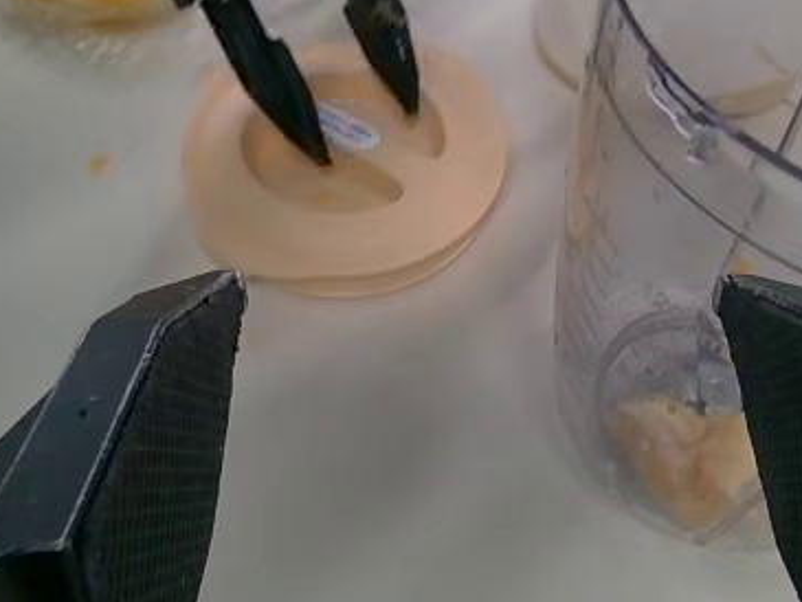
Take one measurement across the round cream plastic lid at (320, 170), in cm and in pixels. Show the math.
Physical size ≈ 13.4 cm
Endpoints: (183, 170), (504, 170)
Size in the image = 504 − 183 = 321 px
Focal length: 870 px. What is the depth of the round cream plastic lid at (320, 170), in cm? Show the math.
Depth = focal length × physical size / size in the image = 870 × 13.4 / 321 = 36.3 cm
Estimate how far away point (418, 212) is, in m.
0.341
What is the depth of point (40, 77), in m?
0.398
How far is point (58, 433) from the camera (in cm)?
6.5
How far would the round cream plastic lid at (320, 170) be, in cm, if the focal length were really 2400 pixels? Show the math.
Depth = focal length × physical size / size in the image = 2400 × 13.4 / 321 = 100.2 cm
